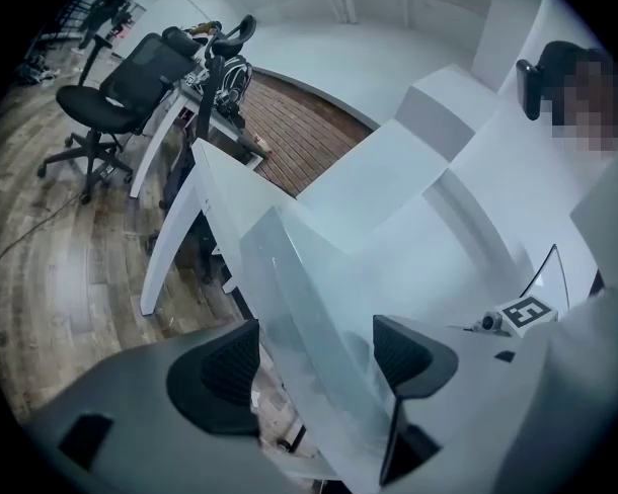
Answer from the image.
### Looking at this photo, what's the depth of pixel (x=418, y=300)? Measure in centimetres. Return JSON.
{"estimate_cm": 73.1}

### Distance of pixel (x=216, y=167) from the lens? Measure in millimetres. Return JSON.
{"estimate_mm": 210}

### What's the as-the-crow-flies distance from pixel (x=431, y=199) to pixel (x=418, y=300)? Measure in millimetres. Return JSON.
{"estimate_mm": 587}

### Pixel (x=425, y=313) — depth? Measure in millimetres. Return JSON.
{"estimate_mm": 712}

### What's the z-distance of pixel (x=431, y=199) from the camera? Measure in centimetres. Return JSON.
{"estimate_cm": 71.8}

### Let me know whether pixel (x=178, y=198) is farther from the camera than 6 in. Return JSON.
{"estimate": true}

